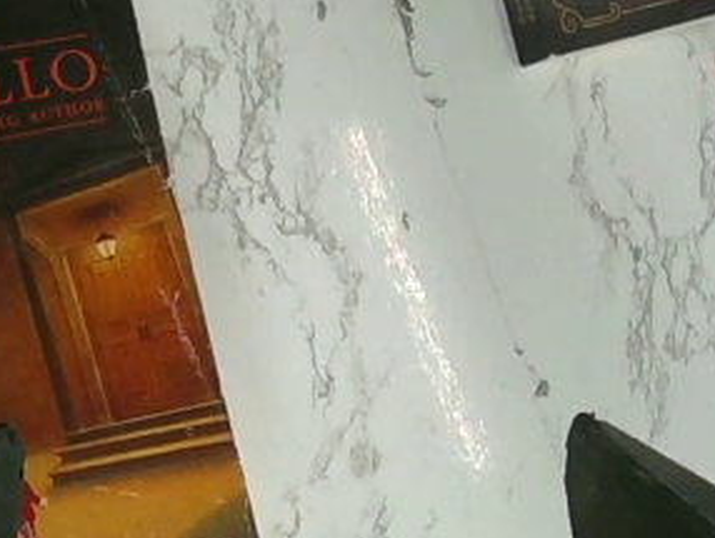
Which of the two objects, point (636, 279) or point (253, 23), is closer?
point (253, 23)

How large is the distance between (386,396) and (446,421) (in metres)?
0.028

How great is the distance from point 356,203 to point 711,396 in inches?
7.75

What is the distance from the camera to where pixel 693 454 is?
16.84 inches

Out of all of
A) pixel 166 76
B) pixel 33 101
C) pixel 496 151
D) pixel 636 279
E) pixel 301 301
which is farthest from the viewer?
pixel 636 279

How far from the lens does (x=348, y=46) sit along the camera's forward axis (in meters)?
0.346

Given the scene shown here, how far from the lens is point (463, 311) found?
366 millimetres

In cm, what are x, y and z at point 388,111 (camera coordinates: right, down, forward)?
(1.1, -5.6, 35.4)

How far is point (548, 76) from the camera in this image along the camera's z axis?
0.396m

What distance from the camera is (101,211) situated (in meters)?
0.267

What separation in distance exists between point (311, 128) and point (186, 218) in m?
0.057

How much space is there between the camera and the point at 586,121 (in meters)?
0.405

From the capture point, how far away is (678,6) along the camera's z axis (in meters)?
0.404

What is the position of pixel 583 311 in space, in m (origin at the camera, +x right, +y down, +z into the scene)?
(0.090, 0.017, 0.398)

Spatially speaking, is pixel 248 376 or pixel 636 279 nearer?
pixel 248 376

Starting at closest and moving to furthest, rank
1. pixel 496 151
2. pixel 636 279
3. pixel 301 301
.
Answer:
1. pixel 301 301
2. pixel 496 151
3. pixel 636 279

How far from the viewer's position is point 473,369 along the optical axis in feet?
1.204

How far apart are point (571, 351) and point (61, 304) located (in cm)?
21.2

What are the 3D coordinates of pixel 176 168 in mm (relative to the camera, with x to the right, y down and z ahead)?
(-58, -31, 309)

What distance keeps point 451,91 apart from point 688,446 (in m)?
0.188

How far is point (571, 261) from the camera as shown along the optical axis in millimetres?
396

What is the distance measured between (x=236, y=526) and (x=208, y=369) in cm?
4.7
